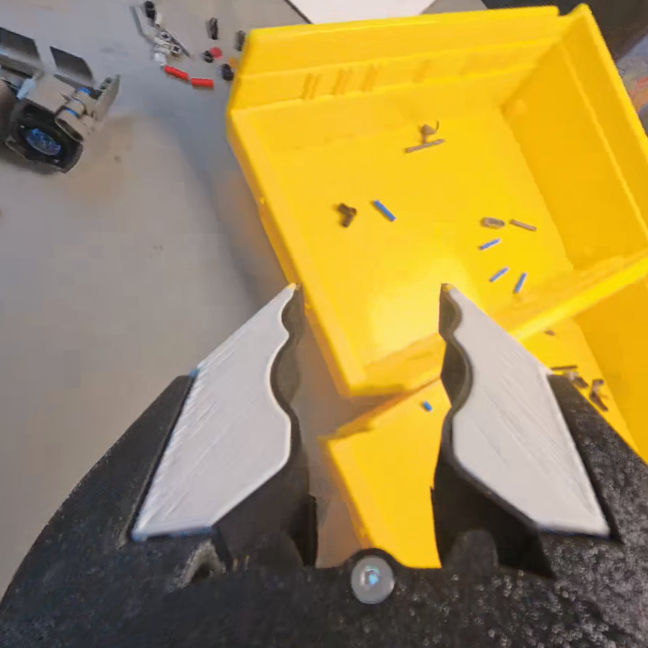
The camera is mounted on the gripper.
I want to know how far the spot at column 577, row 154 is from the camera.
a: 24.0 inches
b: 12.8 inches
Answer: b: 12.8 inches
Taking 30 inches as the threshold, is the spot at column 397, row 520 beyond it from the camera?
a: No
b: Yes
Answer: a: No
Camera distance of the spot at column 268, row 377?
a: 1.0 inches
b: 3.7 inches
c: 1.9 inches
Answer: b: 3.7 inches
